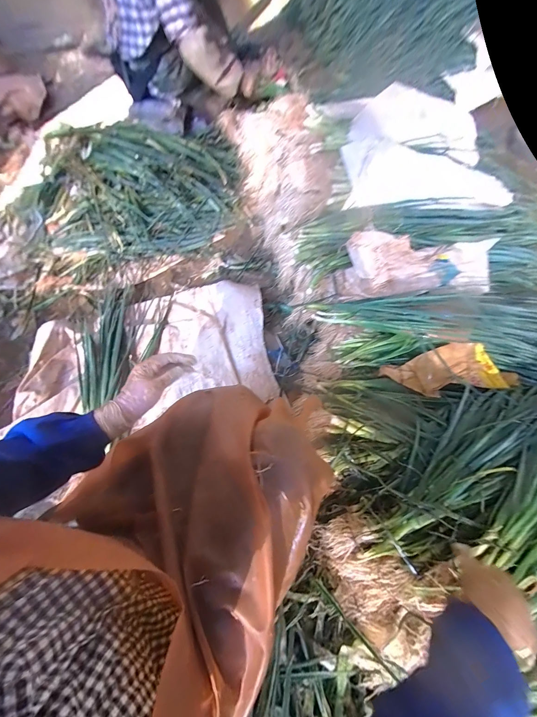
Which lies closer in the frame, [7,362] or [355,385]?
[355,385]

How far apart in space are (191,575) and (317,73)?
2.741 metres

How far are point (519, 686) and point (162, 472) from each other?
0.495 metres

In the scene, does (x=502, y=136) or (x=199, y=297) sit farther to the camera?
(x=502, y=136)

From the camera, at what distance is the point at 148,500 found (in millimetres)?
444

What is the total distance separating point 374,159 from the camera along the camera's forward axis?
0.850 meters

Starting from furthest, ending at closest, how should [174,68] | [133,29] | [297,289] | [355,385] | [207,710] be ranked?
[174,68] > [133,29] > [297,289] > [355,385] > [207,710]

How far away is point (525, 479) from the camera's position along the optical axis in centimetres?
54.8

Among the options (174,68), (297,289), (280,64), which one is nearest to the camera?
(297,289)

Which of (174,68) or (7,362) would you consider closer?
(7,362)

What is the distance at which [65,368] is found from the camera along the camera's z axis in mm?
889

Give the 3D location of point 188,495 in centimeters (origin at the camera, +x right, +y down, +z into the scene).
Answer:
(-12.5, 21.6, 44.2)

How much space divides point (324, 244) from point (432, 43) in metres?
1.709

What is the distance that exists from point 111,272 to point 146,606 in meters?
1.156

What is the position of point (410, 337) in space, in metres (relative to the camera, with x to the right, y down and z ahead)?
(0.397, -0.060, 0.773)

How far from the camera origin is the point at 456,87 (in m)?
1.557

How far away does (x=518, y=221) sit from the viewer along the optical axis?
0.865 meters

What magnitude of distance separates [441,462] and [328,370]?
0.340 m

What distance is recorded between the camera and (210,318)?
3.152ft

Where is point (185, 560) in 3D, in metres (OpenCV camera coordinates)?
(-0.115, 0.282, 0.391)

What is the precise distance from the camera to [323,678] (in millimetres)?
506

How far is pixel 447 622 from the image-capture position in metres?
0.359

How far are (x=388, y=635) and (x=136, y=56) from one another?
2.057m
